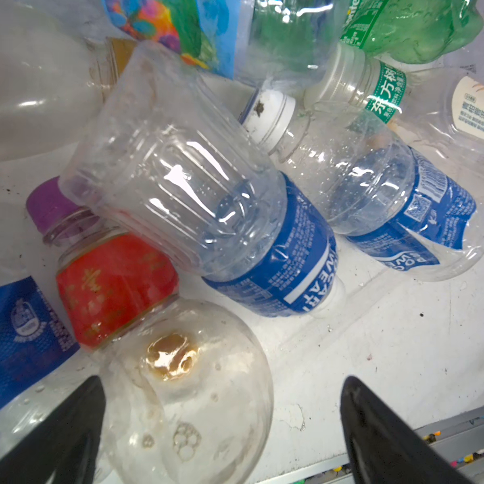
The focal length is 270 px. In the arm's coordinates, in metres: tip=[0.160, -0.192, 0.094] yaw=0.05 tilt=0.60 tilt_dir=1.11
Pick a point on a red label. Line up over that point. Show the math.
Red label: pixel (118, 288)
Spot straight below the gripper: (181, 332)
Offset right in the picture: about -0.035 m
Offset up in the picture: about 0.033 m
Picture right, in the arm's axes = (cos(yaw), sin(yaw)) = (cos(0.05), sin(0.05)) = (0.999, 0.050)
Picture up, in the arm's axes = (-sin(yaw), cos(yaw)) = (-0.050, 0.999)
Move = offset right * picture right + offset up * picture up = -0.035 * (0.999, 0.050) + 0.033 * (-0.050, 0.999) = (-0.037, 0.031) m
Target = tip + move = (0.160, -0.192) + (-0.037, 0.031) = (0.123, -0.161) m
Length of the move = sqrt((-0.037)^2 + 0.031^2) = 0.048 m
Lined up to begin with (within 0.02 m)? 0.048 >= 0.02, so no
